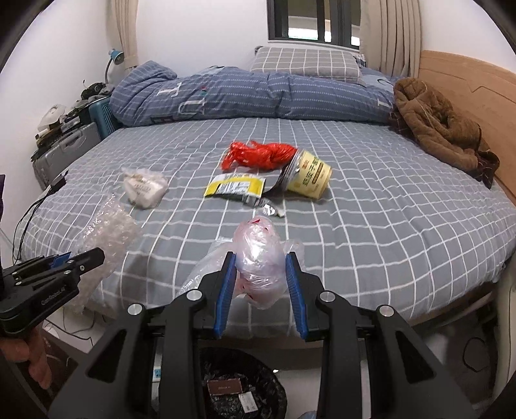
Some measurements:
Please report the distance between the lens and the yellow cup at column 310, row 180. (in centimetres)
31.9

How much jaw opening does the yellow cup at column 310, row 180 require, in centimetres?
5.3

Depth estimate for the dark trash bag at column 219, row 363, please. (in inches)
14.5

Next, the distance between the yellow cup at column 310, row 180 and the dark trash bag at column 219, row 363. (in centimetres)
45.9

